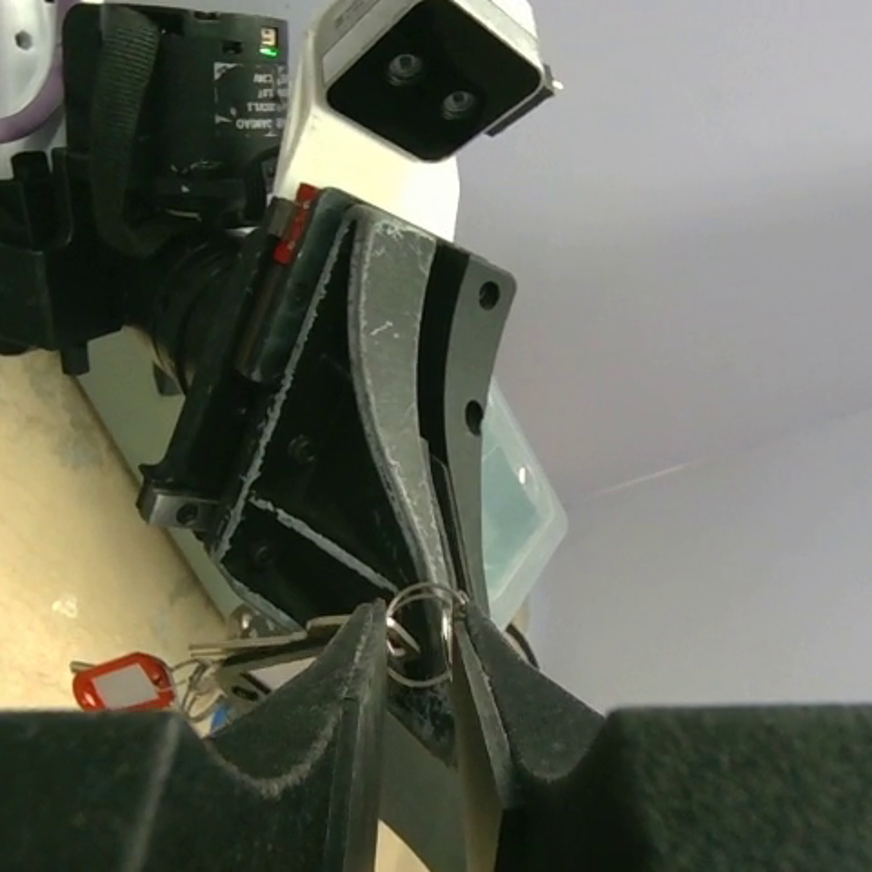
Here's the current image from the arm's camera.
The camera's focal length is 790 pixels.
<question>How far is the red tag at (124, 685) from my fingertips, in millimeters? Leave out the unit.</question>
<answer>165</answer>
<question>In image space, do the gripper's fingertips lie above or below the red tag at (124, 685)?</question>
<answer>above</answer>
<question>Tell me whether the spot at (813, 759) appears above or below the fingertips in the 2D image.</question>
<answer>below</answer>
